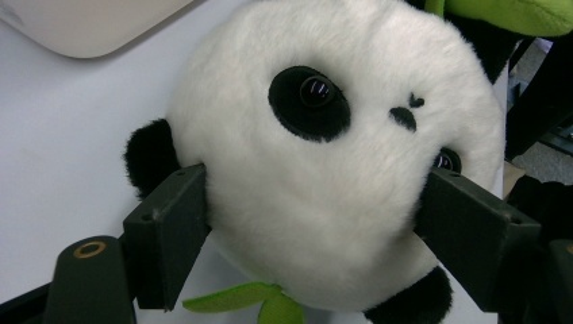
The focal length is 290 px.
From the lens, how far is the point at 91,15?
0.175 metres

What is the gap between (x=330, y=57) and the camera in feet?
0.269

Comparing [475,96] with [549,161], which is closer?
[475,96]

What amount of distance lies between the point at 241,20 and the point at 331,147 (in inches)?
1.83

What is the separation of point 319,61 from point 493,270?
6.5 cm

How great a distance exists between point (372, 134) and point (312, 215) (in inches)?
1.26

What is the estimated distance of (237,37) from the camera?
0.086 meters

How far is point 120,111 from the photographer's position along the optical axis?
191mm

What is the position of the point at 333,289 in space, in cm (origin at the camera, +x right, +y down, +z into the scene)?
(1.4, 3.9, 8.8)

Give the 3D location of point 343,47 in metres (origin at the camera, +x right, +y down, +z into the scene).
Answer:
(0.018, -0.035, 0.090)

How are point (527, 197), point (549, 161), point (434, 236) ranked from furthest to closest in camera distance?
1. point (549, 161)
2. point (527, 197)
3. point (434, 236)

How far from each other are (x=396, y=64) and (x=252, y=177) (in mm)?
56

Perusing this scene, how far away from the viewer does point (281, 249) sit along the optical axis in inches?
3.43

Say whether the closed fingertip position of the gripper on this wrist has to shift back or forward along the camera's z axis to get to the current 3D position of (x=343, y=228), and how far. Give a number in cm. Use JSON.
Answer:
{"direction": "back", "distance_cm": 3.2}

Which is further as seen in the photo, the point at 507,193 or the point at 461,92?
the point at 507,193

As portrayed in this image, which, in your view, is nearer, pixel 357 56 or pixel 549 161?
pixel 357 56

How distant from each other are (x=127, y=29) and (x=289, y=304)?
0.207m

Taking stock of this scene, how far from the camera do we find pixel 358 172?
0.081 m

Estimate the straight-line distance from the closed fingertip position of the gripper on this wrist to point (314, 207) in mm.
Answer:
32

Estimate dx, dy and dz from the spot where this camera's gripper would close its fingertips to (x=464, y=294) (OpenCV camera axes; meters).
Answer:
(0.094, 0.070, 0.056)

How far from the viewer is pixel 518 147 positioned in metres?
0.489

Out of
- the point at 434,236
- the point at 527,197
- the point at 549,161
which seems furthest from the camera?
the point at 549,161

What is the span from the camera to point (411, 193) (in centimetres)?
8.2

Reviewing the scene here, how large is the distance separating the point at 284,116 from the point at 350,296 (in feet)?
0.191

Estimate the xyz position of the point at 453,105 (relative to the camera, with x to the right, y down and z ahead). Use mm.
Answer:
(54, -18, 94)

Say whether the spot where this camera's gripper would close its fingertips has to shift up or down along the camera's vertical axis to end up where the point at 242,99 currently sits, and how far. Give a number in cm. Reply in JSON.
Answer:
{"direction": "up", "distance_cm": 2.6}

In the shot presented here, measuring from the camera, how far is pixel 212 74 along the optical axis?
8.6cm
